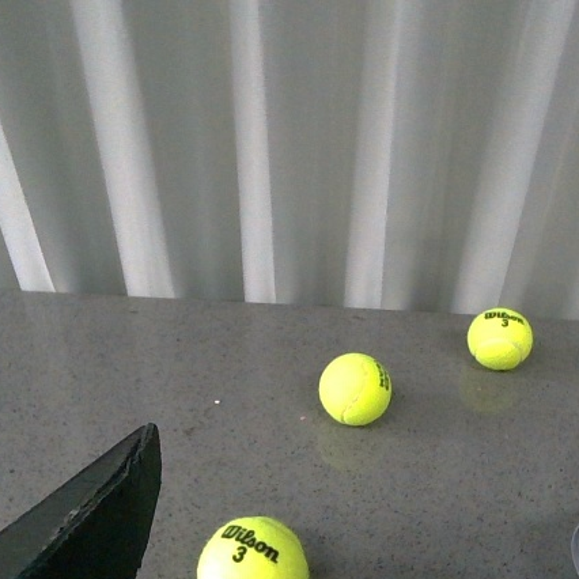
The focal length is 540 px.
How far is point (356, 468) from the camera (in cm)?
46.3
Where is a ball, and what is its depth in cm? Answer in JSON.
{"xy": [252, 571], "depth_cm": 30.8}
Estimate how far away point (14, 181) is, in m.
0.603
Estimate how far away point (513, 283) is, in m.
0.689
